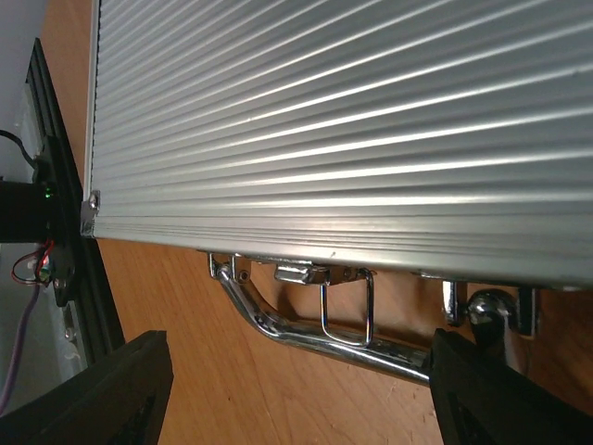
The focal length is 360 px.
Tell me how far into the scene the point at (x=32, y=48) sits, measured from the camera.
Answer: The depth is 52.2 cm.
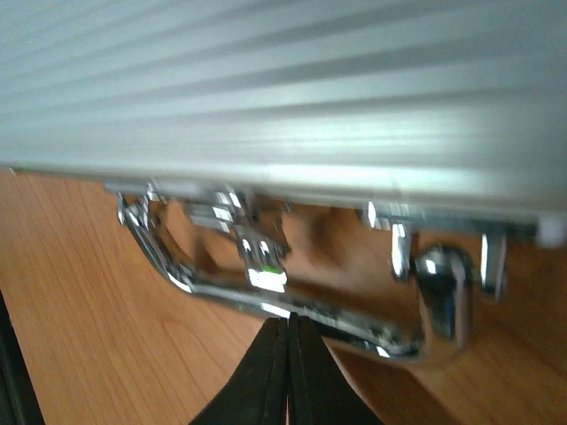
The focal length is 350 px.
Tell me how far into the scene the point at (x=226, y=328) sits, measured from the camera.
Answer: The depth is 12.7 cm.
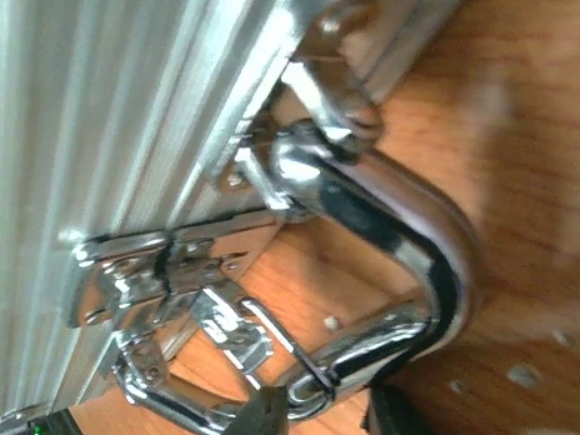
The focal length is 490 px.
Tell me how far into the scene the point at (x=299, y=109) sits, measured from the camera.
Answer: The depth is 6.3 cm.
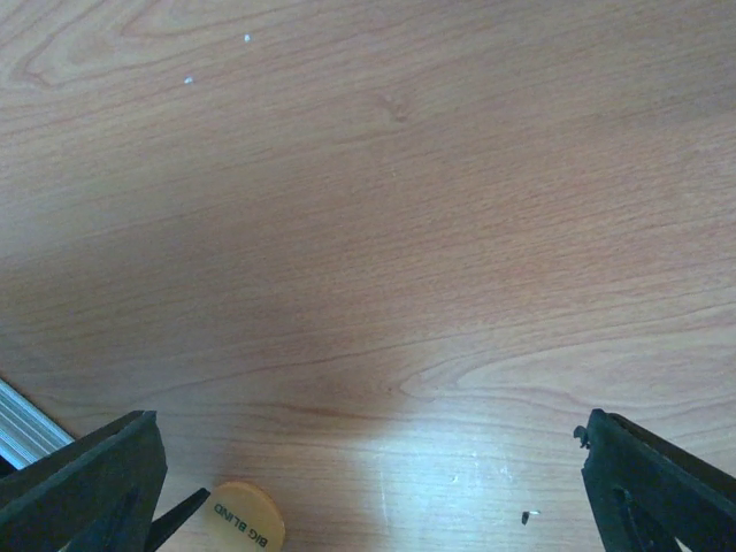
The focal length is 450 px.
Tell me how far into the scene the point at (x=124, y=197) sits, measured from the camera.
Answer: The depth is 23.5 cm.
